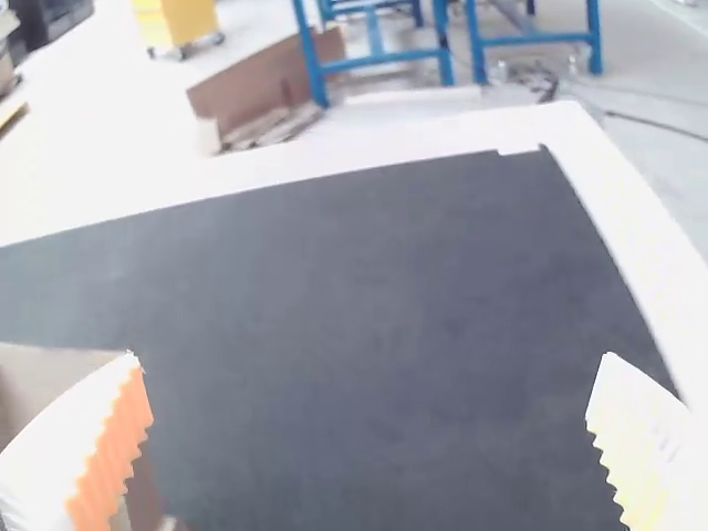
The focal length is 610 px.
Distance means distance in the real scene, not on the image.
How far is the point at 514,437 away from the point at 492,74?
8.663 ft

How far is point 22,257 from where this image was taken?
3.002 feet

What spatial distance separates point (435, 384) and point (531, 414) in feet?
0.325

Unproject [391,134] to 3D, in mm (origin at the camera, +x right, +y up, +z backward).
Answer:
(48, 243, -1004)

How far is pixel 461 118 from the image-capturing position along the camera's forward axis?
1.011 meters

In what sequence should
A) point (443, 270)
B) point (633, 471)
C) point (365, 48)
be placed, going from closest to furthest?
point (633, 471) → point (443, 270) → point (365, 48)

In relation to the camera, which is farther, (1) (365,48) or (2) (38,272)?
(1) (365,48)

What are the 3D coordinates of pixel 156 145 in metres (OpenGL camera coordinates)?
(-1.057, 0.686, -2.915)

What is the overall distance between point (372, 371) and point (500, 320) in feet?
0.469

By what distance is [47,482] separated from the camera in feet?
0.278

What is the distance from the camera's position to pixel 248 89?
2762 mm

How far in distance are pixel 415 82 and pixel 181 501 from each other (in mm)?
2698

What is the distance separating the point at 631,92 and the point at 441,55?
1012mm

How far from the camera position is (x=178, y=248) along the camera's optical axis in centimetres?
83.0

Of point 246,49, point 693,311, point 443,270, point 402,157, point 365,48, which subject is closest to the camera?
point 693,311

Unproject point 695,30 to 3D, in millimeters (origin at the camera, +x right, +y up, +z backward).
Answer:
(2524, 1886, -3553)

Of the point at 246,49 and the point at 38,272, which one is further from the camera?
the point at 246,49

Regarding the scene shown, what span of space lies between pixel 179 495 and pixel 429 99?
248.2 centimetres

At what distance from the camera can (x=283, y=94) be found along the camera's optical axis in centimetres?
290.2

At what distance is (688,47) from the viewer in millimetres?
3244

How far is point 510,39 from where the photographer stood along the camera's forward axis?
8.978ft

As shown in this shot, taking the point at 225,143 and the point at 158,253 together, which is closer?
the point at 158,253

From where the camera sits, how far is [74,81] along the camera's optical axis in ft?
14.837
